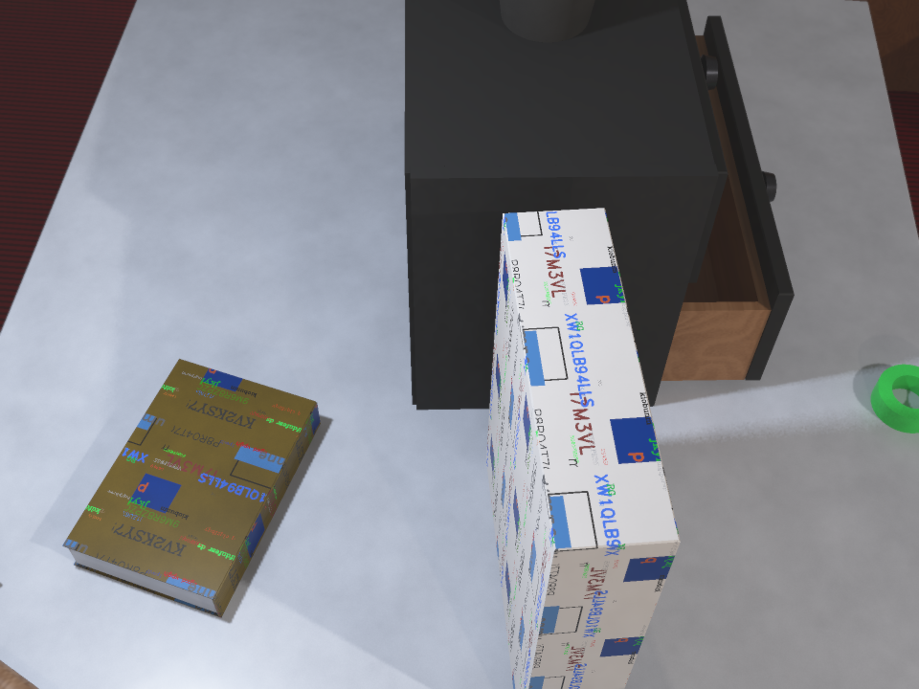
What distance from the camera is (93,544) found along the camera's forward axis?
0.788 meters

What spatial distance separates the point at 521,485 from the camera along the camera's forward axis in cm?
63.9

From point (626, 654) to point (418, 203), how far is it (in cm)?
29.8

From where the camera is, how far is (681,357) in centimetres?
87.9

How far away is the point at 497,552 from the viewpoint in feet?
2.693

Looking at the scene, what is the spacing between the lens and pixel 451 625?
78.9 cm

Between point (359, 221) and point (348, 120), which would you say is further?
point (348, 120)

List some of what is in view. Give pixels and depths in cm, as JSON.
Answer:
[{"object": "box", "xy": [572, 458], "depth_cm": 55.0}]

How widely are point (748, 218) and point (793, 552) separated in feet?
0.853

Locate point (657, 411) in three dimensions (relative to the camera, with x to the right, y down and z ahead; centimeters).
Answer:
(15.8, 5.3, 89.9)

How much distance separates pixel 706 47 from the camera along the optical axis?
101.2cm

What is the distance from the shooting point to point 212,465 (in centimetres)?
82.7

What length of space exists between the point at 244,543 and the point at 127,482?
0.331 ft

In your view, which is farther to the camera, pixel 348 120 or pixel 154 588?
pixel 348 120

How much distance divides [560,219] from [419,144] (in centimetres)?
11.7

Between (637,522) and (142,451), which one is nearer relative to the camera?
(637,522)

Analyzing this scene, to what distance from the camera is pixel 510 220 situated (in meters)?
0.643

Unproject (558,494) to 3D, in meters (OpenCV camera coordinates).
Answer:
(0.047, 0.072, 0.538)
